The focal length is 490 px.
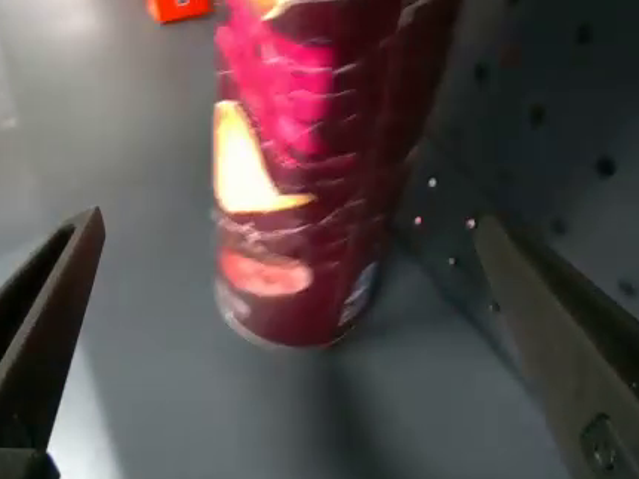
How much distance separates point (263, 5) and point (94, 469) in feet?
0.550

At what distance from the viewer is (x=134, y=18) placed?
1.109ft

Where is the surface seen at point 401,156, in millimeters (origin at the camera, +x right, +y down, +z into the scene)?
(23, -23, 143)

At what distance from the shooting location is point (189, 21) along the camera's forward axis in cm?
33.8

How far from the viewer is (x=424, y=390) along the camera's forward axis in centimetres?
21.0

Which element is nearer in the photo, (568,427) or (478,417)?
(568,427)

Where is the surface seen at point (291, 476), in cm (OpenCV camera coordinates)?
(-1.1, 8.8, 18.1)

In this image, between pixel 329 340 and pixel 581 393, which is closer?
pixel 581 393

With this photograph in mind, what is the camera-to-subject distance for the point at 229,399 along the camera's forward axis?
0.196 meters

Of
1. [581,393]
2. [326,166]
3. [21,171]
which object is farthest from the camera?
[21,171]

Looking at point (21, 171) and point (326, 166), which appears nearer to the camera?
point (326, 166)

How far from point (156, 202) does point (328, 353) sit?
0.117 meters

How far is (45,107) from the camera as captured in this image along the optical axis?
0.908 ft

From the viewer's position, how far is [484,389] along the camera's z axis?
0.701 feet

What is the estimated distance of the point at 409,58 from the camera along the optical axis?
0.116 meters

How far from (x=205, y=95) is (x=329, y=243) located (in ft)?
0.594

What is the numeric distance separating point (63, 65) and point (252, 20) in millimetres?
249

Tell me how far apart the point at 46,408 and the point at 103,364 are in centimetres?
12.2

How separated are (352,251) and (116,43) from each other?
254mm

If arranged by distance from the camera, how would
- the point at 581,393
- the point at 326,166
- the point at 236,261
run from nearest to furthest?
the point at 581,393
the point at 326,166
the point at 236,261

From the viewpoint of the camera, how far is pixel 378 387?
20.8 centimetres

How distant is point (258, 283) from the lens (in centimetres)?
17.5

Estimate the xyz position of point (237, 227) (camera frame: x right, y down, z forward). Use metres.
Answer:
(-0.027, -0.004, 0.161)
